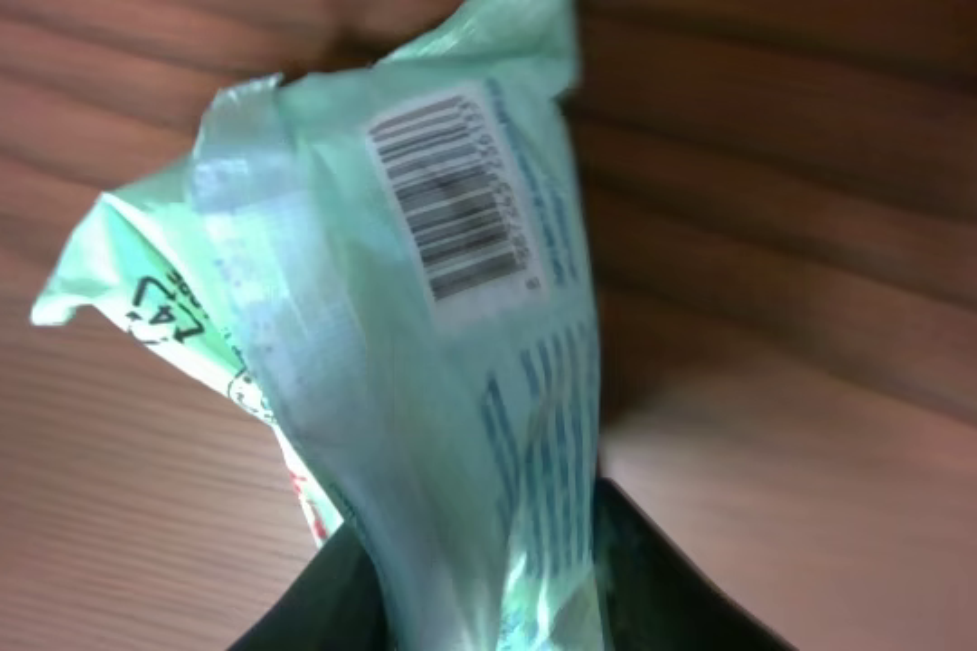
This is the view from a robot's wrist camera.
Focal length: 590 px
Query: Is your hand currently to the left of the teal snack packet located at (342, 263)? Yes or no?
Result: No
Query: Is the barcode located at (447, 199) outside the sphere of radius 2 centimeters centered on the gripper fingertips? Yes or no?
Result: Yes
